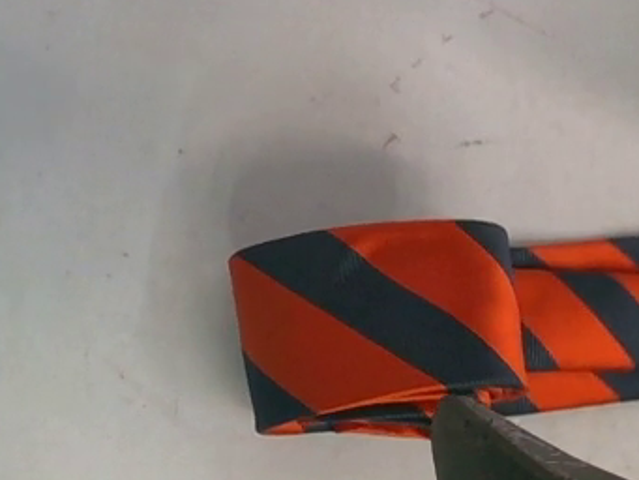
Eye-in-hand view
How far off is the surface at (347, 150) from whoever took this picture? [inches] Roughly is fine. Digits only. 11
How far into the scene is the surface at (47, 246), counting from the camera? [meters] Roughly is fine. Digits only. 0.23
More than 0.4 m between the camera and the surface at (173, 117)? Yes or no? No.
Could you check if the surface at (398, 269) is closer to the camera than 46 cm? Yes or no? Yes.
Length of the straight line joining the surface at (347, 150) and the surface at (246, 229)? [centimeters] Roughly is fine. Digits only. 4
